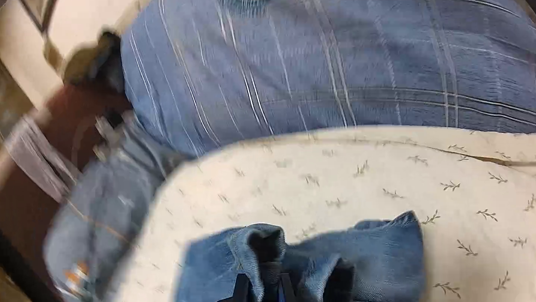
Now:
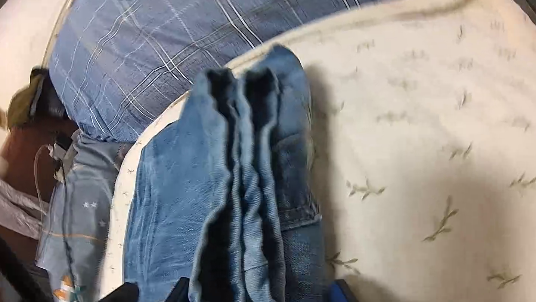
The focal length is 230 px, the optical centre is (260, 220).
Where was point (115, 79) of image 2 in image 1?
[191, 88]
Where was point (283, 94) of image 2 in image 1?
moved
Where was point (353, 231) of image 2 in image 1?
out of view
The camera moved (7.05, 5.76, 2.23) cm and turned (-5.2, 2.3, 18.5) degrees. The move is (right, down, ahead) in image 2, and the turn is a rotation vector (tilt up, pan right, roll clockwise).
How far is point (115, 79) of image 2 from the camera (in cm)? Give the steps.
Match in image 1: (191, 88)
Lens distortion: too large to triangulate
Depth by eye ≈ 35.9 cm
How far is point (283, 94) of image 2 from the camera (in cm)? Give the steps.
Match in image 1: it moved, so can't triangulate
Depth by eye ≈ 13.5 cm
